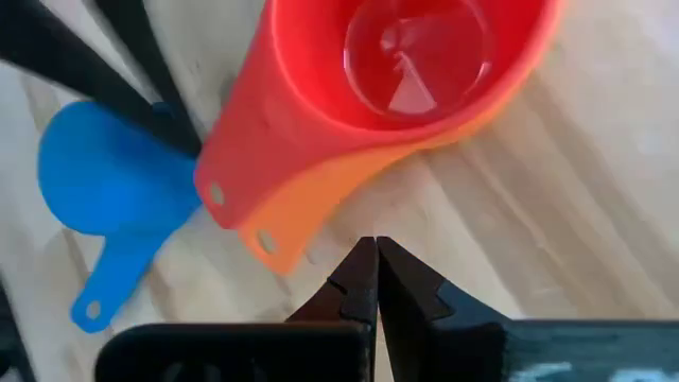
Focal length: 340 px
Between the nested red cup at (414, 64) and the spot at (534, 202), what's the distance (millimetres)? Roughly is fine.
74

Which object, the spot at (39, 49) or the nested red cup at (414, 64), has more distance to the camera?
nested red cup at (414, 64)

How much deeper does the spot at (236, 30) sit in the image than the spot at (289, 45) (millimetres)? Roughly is fine.
70

what is distance of the spot at (534, 202) to the camera
(Unit: millimetres) Roughly is fine.
133

Which of the spot at (204, 243) and the spot at (580, 185) is at the greater distance from the camera?
spot at (204, 243)

How far away from the viewer does the spot at (148, 278) sit (millimetres)? Roughly is fine.
210

